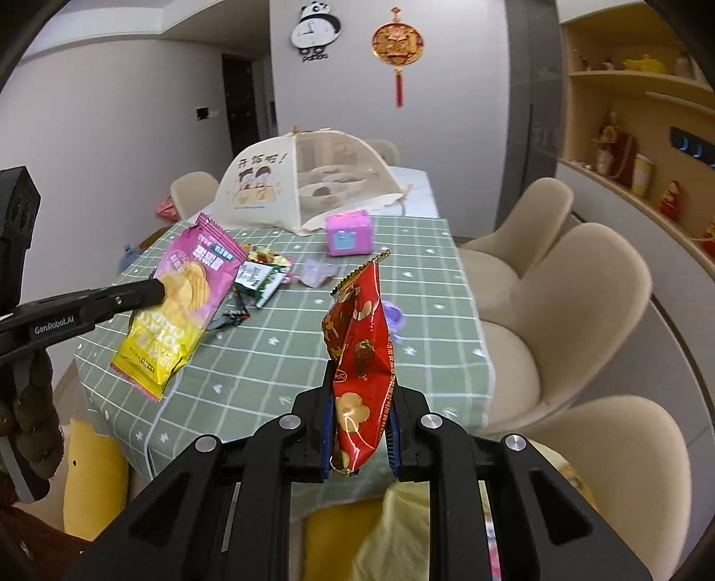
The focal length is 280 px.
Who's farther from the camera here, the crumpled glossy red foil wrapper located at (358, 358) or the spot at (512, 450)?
The crumpled glossy red foil wrapper located at (358, 358).

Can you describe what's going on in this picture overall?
This is a dining area with a long table under a checked green cloth, beige chairs along its sides and a mesh food cover at the far end. Two grippers are each holding a packet over the table, with more small packages lying on the cloth. A panda clock and a red and gold hanging ornament decorate the back wall.

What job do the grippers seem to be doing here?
Picking up packets from the table

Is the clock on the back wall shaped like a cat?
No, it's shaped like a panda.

